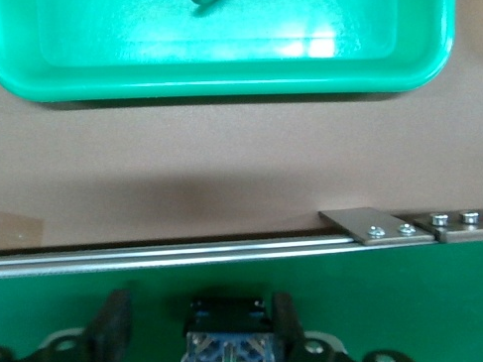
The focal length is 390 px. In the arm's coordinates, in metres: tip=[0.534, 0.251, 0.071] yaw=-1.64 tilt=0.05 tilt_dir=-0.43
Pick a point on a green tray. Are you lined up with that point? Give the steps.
Green tray: at (87, 15)
Going straight down, the gripper lands at: (202, 310)
Offset right in the image ≈ -0.067 m
Offset up in the image ≈ 0.148 m
Image right, in the arm's axes = (cos(yaw), sin(yaw)) = (cos(-1.64), sin(-1.64)) = (-0.069, -0.998)
Image up, in the arm's axes = (-sin(yaw), cos(yaw)) = (0.998, -0.069)
Move = offset right × image right + offset up × image up = -0.067 × (-0.069, -0.998) + 0.148 × (0.998, -0.069) = (0.152, 0.057) m
Target = tip + move = (0.534, 0.251) + (0.152, 0.057) = (0.686, 0.308) m
Length of the move = √(0.152² + 0.057²) = 0.162 m
Lined up (within 0.02 m)? 0.162 ≥ 0.02, so no
